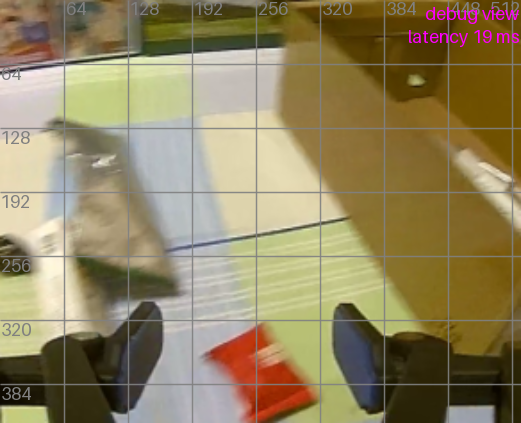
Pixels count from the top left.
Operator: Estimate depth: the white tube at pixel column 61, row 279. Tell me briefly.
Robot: Around 30.5 centimeters.
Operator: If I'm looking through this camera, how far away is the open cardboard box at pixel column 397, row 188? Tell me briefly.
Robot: 34.3 centimeters, roughly.
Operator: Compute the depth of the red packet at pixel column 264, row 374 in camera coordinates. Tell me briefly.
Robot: Around 30.1 centimeters.
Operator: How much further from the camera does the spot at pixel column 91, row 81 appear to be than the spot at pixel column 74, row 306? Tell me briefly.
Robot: by 27.6 centimeters
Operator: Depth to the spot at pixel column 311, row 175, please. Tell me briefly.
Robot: 47.5 centimeters.
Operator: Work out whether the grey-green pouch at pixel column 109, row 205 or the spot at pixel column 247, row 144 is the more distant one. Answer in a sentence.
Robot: The spot at pixel column 247, row 144, it's more distant.
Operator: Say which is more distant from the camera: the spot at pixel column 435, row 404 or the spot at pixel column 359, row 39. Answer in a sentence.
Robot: The spot at pixel column 359, row 39 sits farther back.
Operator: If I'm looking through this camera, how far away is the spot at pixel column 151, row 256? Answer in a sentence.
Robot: That's 35.7 centimeters.
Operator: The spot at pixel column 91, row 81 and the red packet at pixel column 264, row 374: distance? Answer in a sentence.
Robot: It's about 41.8 centimeters.
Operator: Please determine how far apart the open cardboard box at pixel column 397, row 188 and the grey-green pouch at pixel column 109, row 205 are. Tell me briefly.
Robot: Somewhere around 20.1 centimeters.
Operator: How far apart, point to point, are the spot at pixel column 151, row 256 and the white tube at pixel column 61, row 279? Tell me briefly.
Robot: Somewhere around 7.1 centimeters.
